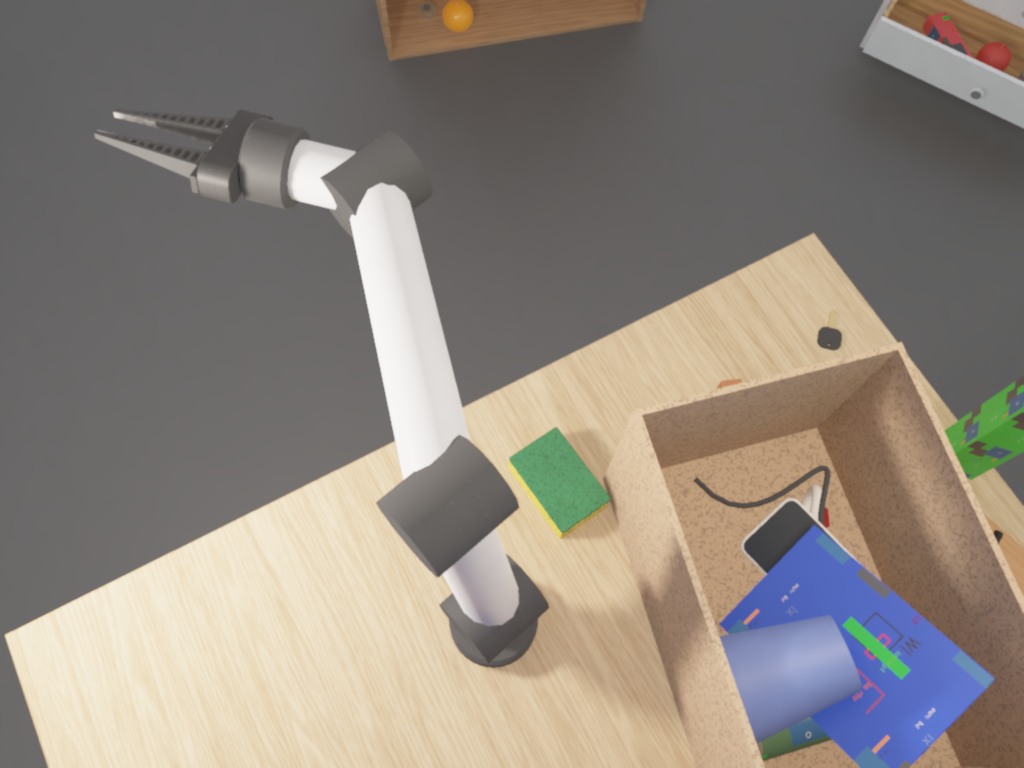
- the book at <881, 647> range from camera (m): 0.768
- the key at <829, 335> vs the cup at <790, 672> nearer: cup
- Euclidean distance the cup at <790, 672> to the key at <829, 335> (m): 0.472
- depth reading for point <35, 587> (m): 1.773
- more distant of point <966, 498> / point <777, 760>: point <777, 760>
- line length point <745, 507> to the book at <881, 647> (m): 0.180
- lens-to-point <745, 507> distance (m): 0.886
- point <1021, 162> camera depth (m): 2.220
